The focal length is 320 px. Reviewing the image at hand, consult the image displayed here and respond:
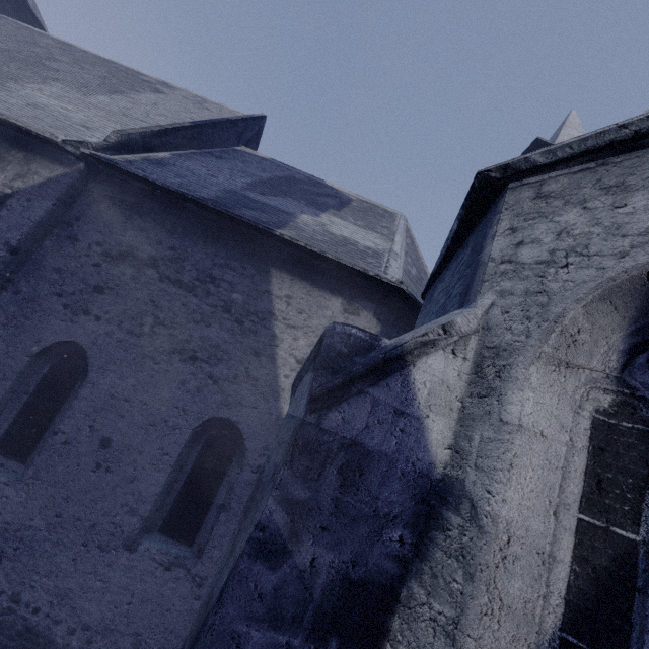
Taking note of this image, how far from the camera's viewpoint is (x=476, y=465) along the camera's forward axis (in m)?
2.22

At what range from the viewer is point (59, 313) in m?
5.51

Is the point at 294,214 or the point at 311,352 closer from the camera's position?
the point at 311,352

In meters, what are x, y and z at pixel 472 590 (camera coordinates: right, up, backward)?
(0.87, -1.58, -1.92)

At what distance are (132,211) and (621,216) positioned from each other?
7.03m

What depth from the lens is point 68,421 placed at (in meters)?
5.07

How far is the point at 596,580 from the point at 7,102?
10537mm

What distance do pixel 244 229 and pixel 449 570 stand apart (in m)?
5.81

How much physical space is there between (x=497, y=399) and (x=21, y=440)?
6.78 meters

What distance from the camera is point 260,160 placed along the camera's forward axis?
10.3 meters

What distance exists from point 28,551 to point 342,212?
871 cm

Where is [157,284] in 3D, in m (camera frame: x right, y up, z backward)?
(-2.97, 0.71, -5.77)

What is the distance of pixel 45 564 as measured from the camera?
4.56 m

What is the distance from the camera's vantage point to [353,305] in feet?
19.5

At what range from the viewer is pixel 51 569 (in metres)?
4.55

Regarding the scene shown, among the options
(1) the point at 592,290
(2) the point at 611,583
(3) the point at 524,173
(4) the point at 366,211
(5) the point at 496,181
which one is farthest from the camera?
(4) the point at 366,211

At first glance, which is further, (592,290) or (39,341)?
(39,341)

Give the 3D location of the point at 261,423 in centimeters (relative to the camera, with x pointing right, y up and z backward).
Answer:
(-103, -161, -527)

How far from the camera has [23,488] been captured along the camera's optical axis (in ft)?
15.7

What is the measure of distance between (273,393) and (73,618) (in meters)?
3.95

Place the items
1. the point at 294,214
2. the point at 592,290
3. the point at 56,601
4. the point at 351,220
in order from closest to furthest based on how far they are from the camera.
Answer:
the point at 592,290
the point at 56,601
the point at 294,214
the point at 351,220

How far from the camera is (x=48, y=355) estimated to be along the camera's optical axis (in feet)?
18.1
